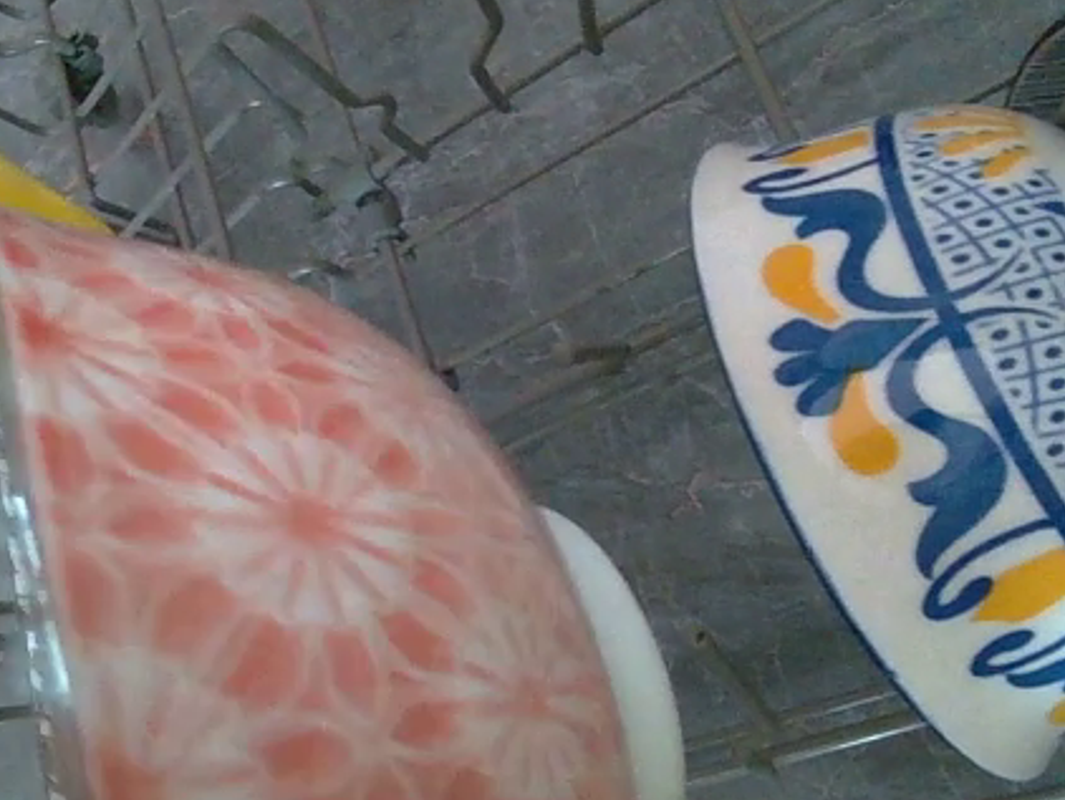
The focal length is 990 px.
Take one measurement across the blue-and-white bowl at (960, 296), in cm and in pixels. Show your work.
Physical span ≈ 10.1 cm
Opposite edges: (931, 108), (1050, 756)
Span in pixels = √((1050 - 931)² + (756 - 108)²) = 659 px
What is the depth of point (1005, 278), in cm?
12.7
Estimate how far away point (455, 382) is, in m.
0.314
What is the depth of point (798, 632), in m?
0.255
